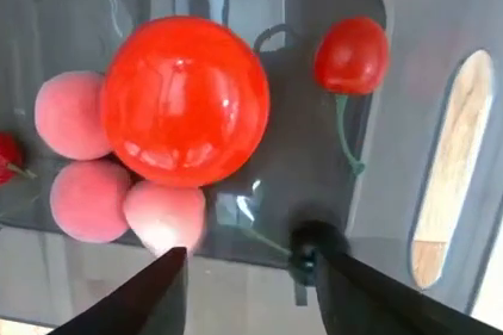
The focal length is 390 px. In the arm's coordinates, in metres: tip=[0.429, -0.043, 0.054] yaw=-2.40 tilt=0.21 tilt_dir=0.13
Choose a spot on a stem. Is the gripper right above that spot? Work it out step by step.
Stem: at (356, 165)
Going straight down, the gripper lands at: (268, 211)
Error right in the image ≈ 0.033 m
Error up in the image ≈ 0.020 m
Image right, in the arm's axes = (cos(yaw), sin(yaw)) = (cos(-2.40), sin(-2.40)) = (-0.737, -0.675)
Image up, in the arm's axes = (-sin(yaw), cos(yaw)) = (0.675, -0.737)
Move = error right × image right + error up × image up = 0.033 × (-0.737, -0.675) + 0.020 × (0.675, -0.737) = (-0.011, -0.037) m
New position = tip + move = (0.429, -0.043) + (-0.011, -0.037) = (0.418, -0.080) m
Distance to move = √((-0.011)² + (-0.037)²) = 0.039 m
Lined up (within 0.02 m)? 0.039 ≥ 0.02, so no
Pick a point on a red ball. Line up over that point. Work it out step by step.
Red ball: at (184, 93)
Going straight down, the gripper lands at: (268, 211)
Error right in the image ≈ -0.023 m
Error up in the image ≈ 0.046 m
Image right, in the arm's axes = (cos(yaw), sin(yaw)) = (cos(-2.40), sin(-2.40)) = (-0.737, -0.675)
Image up, in the arm's axes = (-sin(yaw), cos(yaw)) = (0.675, -0.737)
Move = error right × image right + error up × image up = -0.023 × (-0.737, -0.675) + 0.046 × (0.675, -0.737) = (0.048, -0.018) m
New position = tip + move = (0.429, -0.043) + (0.048, -0.018) = (0.477, -0.061) m
Distance to move = √(0.048² + (-0.018)²) = 0.051 m
Lined up already (within 0.02 m)? 0.051 ≥ 0.02, so no
